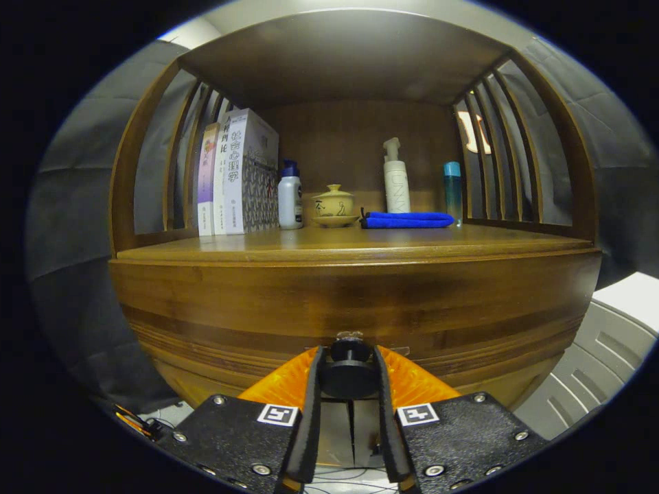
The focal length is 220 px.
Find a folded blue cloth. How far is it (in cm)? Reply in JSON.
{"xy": [408, 219], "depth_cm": 31.6}
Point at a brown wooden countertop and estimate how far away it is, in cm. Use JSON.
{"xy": [342, 248], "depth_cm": 14.3}
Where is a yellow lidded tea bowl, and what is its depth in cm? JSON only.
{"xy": [333, 204], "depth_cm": 36.0}
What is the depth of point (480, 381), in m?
0.151
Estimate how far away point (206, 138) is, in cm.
28.6
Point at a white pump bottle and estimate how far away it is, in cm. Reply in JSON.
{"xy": [396, 180], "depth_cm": 38.5}
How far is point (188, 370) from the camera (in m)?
0.160
